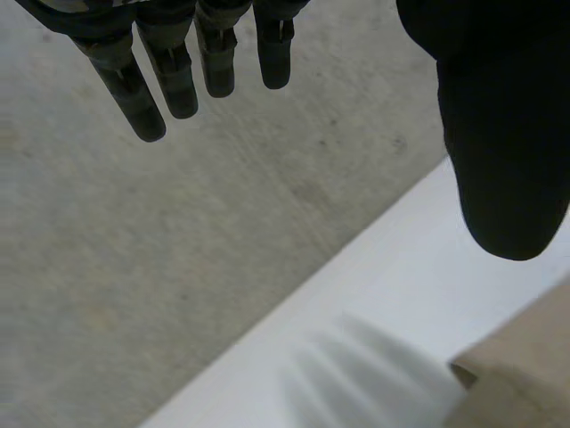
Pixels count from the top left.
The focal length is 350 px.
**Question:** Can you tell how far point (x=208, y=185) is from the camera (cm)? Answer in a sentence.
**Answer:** It's roughly 50.8 centimeters from the lens.

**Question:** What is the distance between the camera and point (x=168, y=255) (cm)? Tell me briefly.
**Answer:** Depth: 49.1 centimeters.

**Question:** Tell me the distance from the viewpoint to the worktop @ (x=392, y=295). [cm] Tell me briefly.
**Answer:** Close to 33.5 centimeters.

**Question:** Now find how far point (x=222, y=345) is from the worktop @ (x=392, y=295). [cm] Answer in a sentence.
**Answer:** The distance is about 27.8 centimeters.

